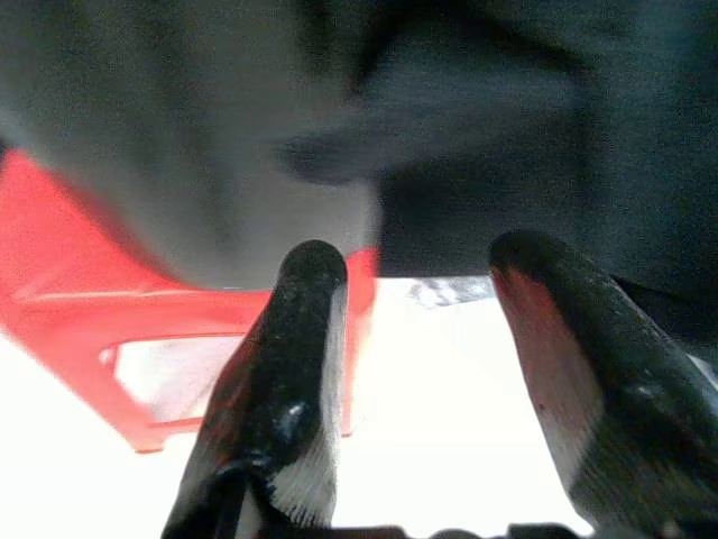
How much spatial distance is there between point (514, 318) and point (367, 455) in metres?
0.624

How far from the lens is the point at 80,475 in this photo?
599 mm

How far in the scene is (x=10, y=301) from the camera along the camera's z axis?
28.4 cm

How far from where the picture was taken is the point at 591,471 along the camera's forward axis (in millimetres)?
63

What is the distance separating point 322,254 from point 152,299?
0.239 m

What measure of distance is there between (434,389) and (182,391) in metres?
0.376

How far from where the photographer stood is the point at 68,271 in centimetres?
29.4

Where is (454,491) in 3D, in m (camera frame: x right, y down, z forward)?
(0.132, 0.327, 0.646)

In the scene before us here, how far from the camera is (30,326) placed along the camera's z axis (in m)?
0.286

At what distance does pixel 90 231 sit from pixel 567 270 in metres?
0.319

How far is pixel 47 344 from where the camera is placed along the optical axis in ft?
0.985

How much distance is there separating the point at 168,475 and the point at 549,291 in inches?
26.52

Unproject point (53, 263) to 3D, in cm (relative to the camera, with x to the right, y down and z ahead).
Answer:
(-20.1, 0.2, 29.5)

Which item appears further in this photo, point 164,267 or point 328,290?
point 164,267

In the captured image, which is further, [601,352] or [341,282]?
[341,282]

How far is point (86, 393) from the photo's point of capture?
0.397 m

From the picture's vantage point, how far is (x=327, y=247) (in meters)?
0.095

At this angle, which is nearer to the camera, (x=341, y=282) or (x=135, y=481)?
(x=341, y=282)

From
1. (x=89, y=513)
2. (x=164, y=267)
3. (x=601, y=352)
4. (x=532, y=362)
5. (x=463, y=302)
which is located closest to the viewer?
(x=601, y=352)

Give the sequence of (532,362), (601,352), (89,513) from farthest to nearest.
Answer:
(89,513) → (532,362) → (601,352)

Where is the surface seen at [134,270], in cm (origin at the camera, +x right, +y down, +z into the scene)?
(-14.9, 0.6, 29.8)

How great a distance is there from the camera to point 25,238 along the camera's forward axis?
11.86 inches

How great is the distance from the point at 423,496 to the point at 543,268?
65.1 cm
